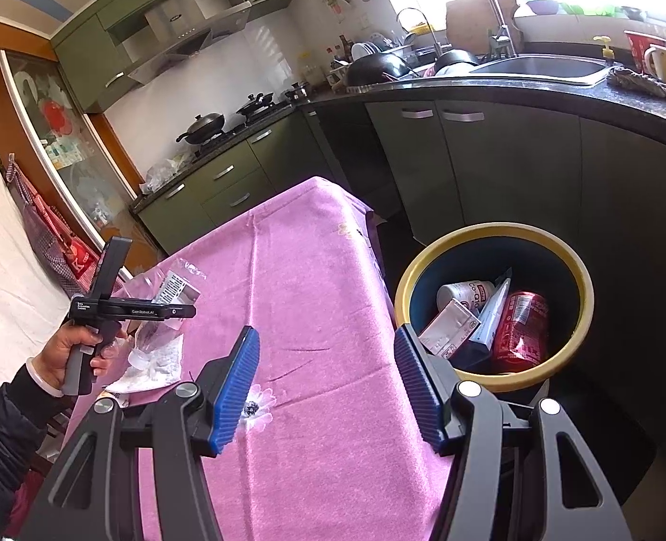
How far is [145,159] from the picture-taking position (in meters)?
1.83

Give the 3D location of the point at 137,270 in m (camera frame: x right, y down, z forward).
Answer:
(-1.069, 0.005, 1.357)

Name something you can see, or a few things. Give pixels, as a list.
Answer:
- trash bin (583, 290)

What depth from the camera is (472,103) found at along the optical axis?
1.679ft

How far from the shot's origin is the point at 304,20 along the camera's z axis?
5.336 feet

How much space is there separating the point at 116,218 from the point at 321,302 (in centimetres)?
164.2

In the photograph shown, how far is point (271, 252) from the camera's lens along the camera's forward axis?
0.44m

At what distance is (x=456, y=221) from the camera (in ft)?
2.94

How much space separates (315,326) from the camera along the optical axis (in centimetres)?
29.1

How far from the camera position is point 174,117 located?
1778mm

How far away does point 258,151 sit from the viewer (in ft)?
5.59

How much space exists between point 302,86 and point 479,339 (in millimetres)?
2025

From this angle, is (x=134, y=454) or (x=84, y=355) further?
(x=84, y=355)

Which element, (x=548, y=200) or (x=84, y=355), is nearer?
(x=84, y=355)

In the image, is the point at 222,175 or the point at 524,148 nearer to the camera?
the point at 524,148

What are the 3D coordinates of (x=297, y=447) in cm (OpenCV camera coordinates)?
(-2.6, 13.8, 19.8)

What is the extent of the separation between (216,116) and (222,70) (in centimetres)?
47.8

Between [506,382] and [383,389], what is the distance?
109 mm
